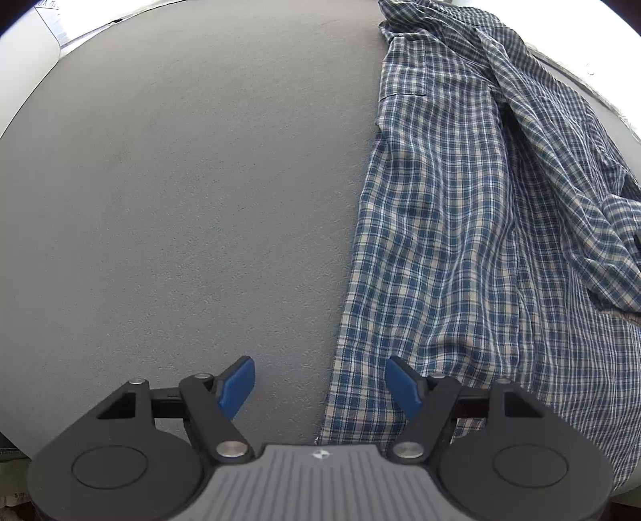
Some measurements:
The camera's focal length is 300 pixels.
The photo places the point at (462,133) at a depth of 20.3 cm.
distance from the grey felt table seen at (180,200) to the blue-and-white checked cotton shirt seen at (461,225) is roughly 19.3 cm
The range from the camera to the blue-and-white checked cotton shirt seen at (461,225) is 18.1 cm.
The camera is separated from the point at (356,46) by 24.5 cm.
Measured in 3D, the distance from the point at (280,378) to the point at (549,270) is 21.8 cm.
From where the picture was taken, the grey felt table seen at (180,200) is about 18.7 cm away.
